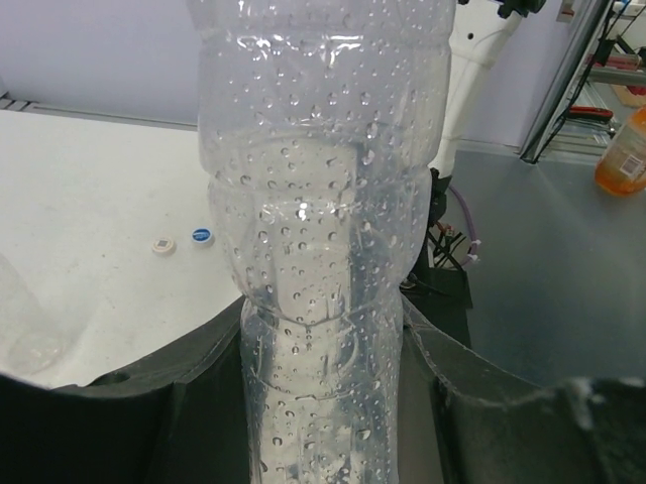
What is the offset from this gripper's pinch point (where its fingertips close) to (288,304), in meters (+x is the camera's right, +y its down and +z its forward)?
(-0.010, -0.004, -0.047)

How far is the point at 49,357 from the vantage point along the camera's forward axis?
49.4 centimetres

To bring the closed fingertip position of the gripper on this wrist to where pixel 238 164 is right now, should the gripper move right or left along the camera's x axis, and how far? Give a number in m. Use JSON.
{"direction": "left", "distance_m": 0.020}

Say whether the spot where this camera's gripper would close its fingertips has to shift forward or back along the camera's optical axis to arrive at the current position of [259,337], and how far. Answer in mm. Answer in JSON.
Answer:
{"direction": "back", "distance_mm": 42}

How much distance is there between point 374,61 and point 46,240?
0.662 metres

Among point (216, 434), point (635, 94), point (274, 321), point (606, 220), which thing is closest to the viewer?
point (216, 434)

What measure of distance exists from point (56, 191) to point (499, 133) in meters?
0.779

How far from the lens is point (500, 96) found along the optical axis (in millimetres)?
782

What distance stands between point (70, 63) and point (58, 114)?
10.0 centimetres

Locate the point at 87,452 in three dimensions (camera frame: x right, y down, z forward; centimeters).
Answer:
(-2.5, 2.3, 4.7)

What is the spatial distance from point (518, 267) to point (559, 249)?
0.299 ft

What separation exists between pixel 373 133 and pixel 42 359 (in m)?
0.526

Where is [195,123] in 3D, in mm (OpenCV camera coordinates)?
(-254, -237, 887)

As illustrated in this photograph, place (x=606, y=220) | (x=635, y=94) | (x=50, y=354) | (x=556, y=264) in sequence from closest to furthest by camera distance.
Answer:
(x=50, y=354) < (x=556, y=264) < (x=606, y=220) < (x=635, y=94)

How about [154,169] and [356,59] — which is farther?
[154,169]

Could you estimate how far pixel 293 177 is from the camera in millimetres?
93

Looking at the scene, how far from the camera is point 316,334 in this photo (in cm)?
10.5

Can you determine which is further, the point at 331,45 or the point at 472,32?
the point at 472,32

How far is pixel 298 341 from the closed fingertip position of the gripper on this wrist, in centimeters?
4.4

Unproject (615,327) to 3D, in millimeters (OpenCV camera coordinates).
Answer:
(402, 117, 575)

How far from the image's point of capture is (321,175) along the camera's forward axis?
0.094 metres

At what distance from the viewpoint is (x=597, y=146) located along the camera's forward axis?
87.3cm

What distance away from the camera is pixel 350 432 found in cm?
11.3

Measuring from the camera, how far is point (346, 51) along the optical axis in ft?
0.288

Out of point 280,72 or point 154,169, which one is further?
point 154,169

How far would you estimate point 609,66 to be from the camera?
3.713 ft

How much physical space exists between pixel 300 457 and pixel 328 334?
0.118 feet
